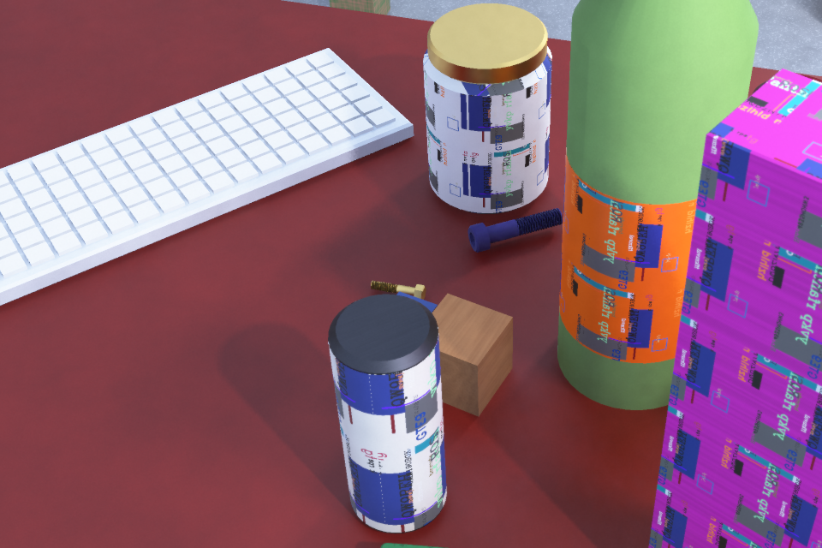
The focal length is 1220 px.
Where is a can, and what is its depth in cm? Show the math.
Position in the image: (390, 410)
Edge pixels: (339, 416), (442, 411)
Apparent size = √((442 − 339)² + (416 − 411)²) = 103 px
Actual size ≈ 5.1 cm
Depth = focal length × actual size / apparent size = 1220 × 5.1 / 103 = 60.4 cm
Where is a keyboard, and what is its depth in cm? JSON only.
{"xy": [184, 167], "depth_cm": 87.7}
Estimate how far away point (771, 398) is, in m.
0.475
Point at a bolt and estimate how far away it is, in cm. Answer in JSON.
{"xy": [402, 288], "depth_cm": 78.5}
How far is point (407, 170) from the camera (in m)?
0.887
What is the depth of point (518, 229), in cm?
81.4
